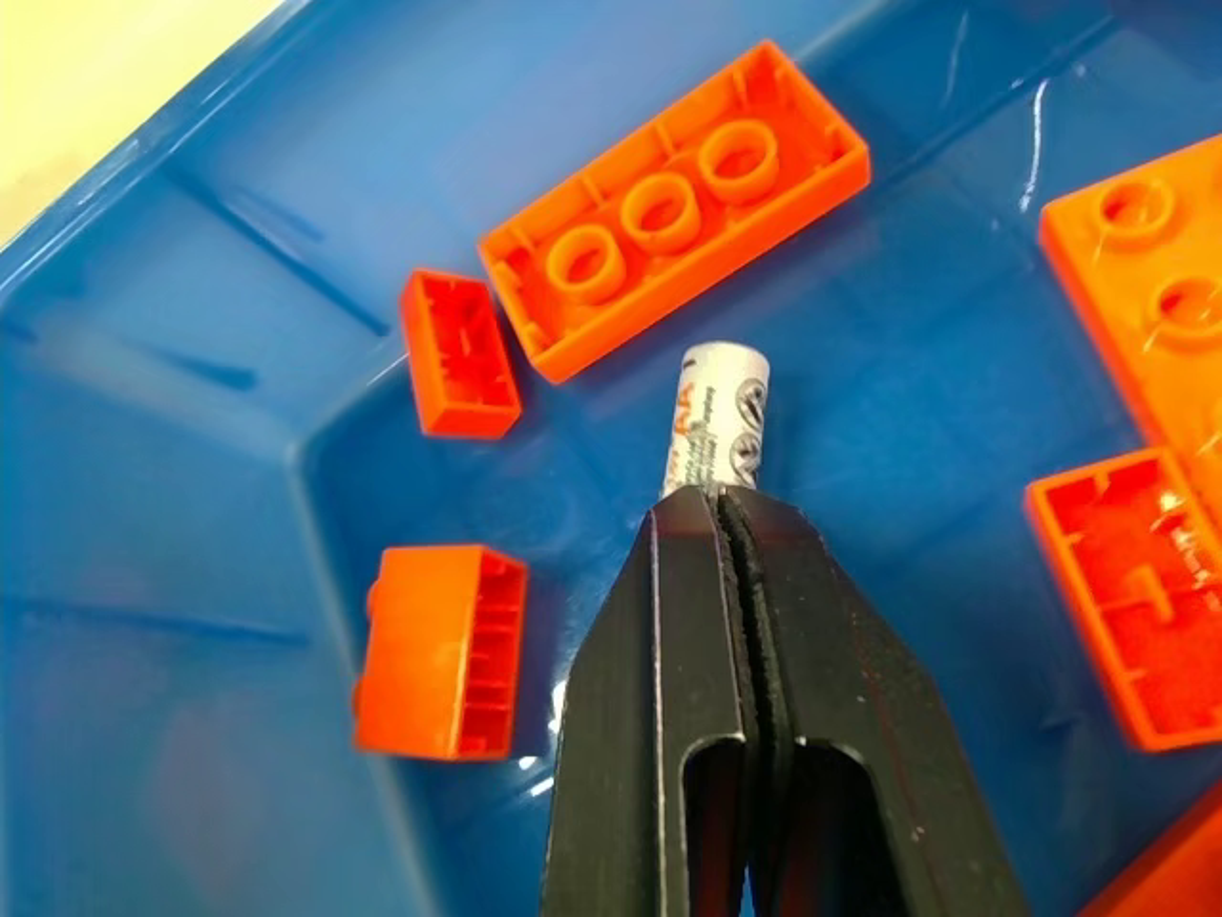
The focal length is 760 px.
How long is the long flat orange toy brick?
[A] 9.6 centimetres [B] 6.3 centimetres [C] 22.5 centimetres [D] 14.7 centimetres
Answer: B
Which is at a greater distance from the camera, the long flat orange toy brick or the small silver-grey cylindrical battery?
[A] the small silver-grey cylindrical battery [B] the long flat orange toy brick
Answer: B
